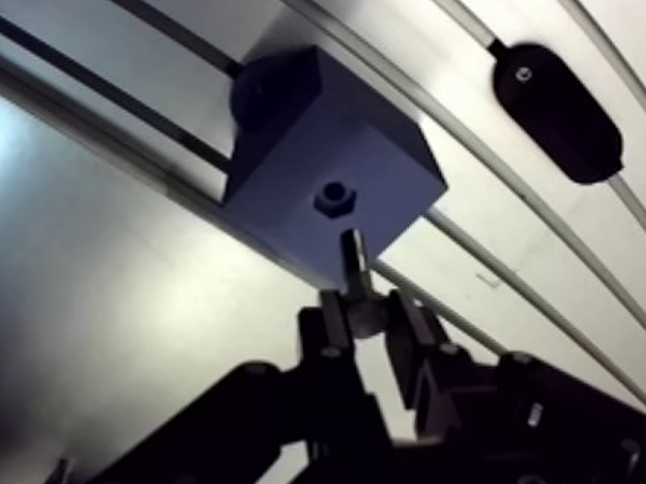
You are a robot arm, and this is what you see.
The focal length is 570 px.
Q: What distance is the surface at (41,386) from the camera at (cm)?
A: 40.6
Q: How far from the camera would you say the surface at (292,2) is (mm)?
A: 270
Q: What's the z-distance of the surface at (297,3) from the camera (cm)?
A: 27.1
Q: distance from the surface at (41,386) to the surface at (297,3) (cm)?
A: 34.9
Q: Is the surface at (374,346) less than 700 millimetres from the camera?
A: yes
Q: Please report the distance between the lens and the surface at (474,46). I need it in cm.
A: 28.2
